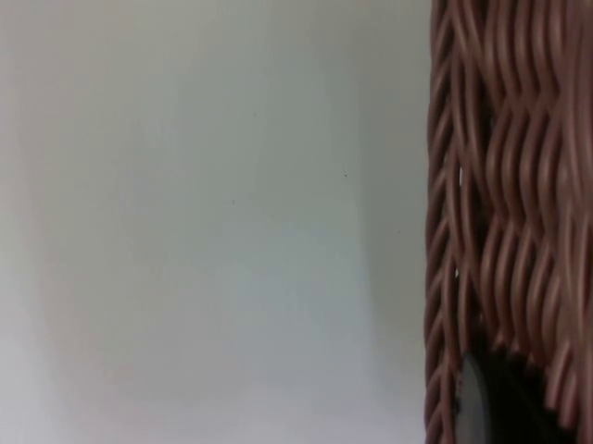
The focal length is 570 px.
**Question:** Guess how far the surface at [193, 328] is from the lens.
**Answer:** Approximately 25.8 cm.

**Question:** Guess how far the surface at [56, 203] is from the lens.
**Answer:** Approximately 23.2 cm.

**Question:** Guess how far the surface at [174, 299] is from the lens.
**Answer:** Approximately 25.4 cm.

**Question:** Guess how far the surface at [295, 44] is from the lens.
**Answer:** Approximately 27.1 cm.

